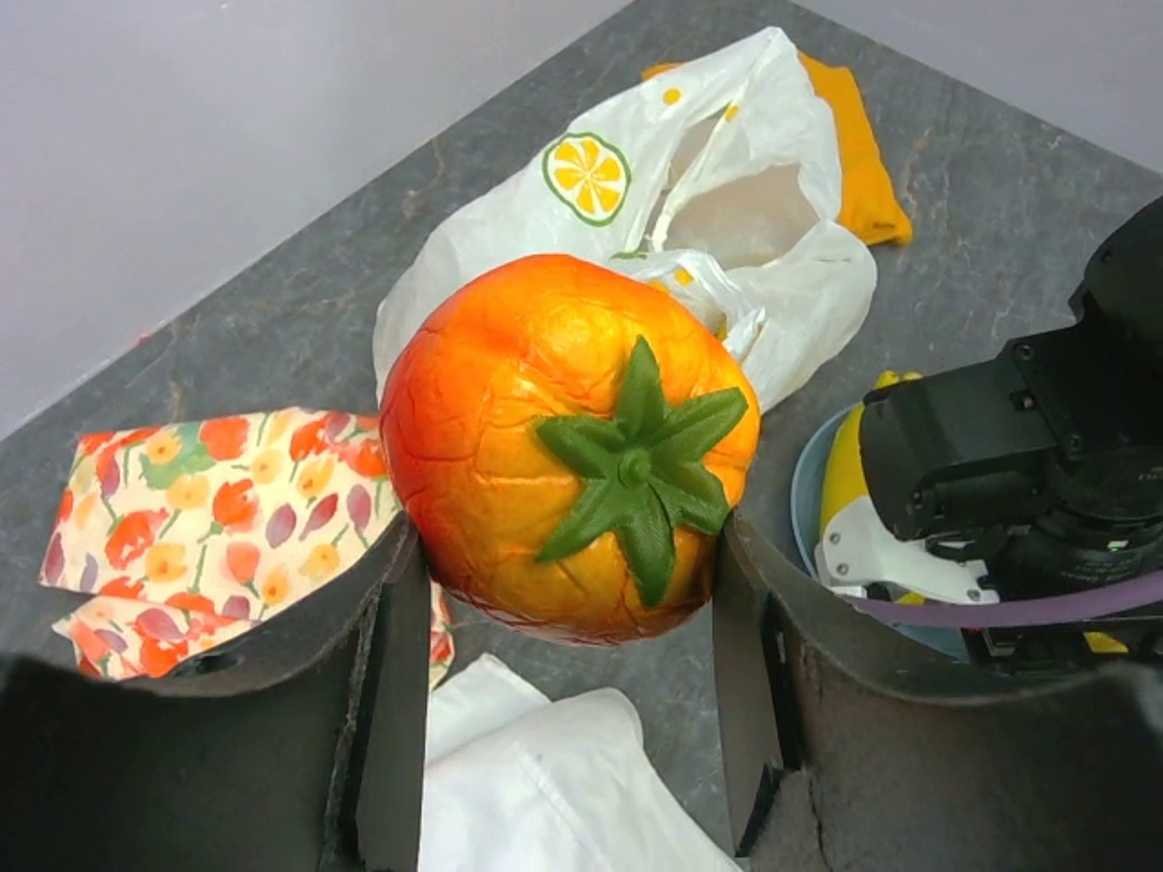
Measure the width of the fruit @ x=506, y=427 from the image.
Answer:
7 centimetres
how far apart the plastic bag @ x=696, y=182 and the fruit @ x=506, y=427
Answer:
43 centimetres
